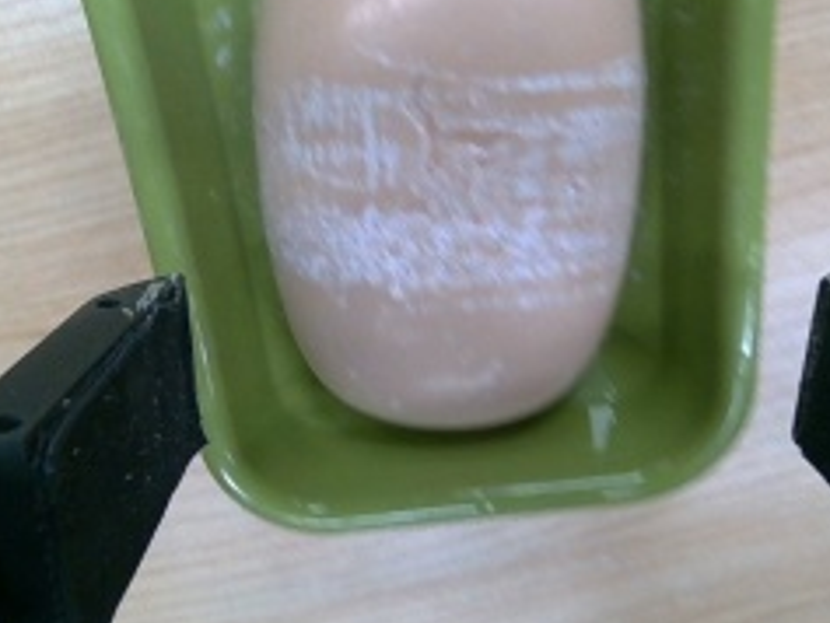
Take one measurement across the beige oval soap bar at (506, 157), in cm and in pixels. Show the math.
Actual size: about 5.5 cm
Edges: (260, 157), (639, 157)
Size in the image = 639 - 260 = 379 px
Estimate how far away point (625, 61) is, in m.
0.104
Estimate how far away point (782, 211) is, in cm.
14.7
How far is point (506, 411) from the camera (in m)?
0.127
